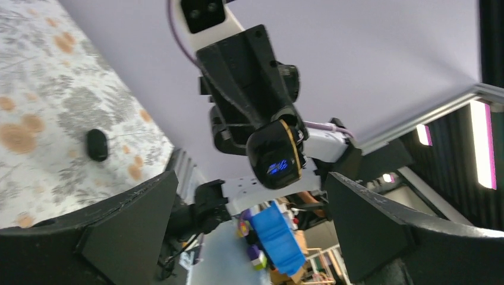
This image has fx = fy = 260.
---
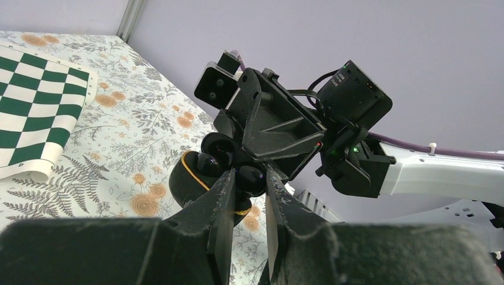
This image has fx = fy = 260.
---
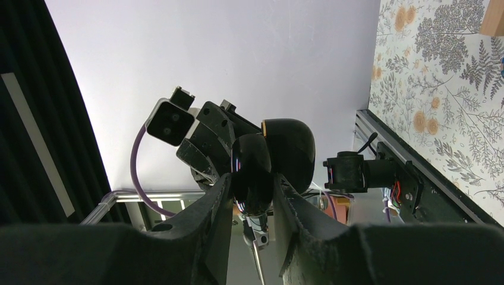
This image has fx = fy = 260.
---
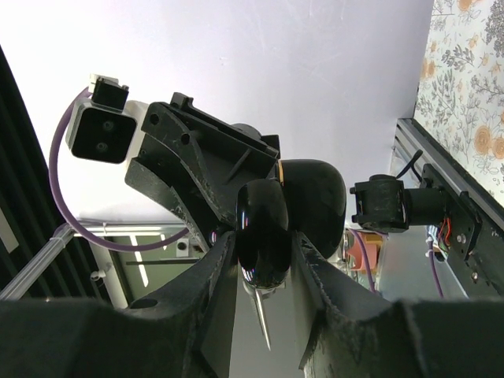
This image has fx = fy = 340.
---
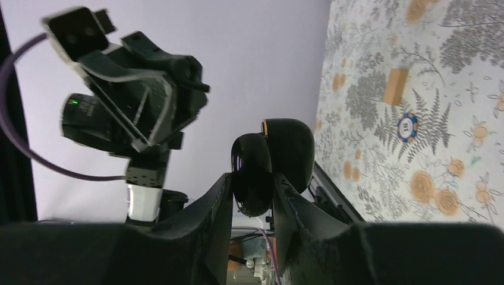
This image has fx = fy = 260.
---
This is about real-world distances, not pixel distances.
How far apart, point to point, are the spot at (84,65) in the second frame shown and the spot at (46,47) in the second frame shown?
My estimate is 76 millimetres.
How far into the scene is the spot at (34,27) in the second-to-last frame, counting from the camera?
762 millimetres from the camera.
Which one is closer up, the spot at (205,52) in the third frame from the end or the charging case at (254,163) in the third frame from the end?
Looks like the charging case at (254,163) in the third frame from the end.
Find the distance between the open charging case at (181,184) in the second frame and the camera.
Estimated at 152 millimetres.
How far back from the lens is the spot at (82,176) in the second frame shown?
The spot at (82,176) in the second frame shown sits about 394 millimetres away.
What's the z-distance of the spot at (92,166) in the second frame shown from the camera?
418 millimetres from the camera.
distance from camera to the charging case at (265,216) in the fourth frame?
The charging case at (265,216) in the fourth frame sits about 127 millimetres away.
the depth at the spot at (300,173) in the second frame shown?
Approximately 762 millimetres.
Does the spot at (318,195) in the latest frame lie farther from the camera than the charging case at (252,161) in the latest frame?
yes
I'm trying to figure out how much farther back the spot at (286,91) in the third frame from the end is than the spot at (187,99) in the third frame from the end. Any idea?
It's 520 millimetres farther away.
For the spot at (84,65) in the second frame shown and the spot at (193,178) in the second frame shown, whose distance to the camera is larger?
The spot at (84,65) in the second frame shown is deeper.
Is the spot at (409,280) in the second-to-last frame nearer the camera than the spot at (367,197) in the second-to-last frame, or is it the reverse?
It looks like the spot at (367,197) in the second-to-last frame is nearer.
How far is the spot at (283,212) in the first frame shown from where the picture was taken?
Close to 1070 millimetres.
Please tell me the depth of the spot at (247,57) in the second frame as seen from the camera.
It's 693 millimetres away.
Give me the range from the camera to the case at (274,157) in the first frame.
About 168 millimetres from the camera.
